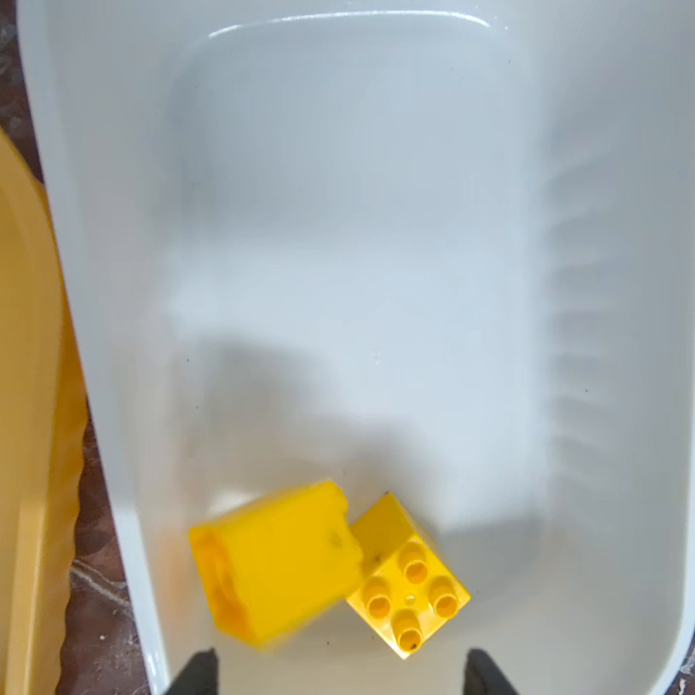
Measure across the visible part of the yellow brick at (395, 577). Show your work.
Real size ≈ 3.2 cm
Edge pixels: (357, 612), (432, 545)
Size in the image = √((432 − 357)² + (612 − 545)²) = 101 px
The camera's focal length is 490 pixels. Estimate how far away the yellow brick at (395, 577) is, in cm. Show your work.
Distance = focal length × real size / size in the image = 490 × 3.2 / 101 = 15.5 cm
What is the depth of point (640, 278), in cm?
14.7
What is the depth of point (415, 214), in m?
0.18
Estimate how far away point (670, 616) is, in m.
0.15
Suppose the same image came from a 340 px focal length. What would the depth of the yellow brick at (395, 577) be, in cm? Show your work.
Distance = focal length × real size / size in the image = 340 × 3.2 / 101 = 10.8 cm
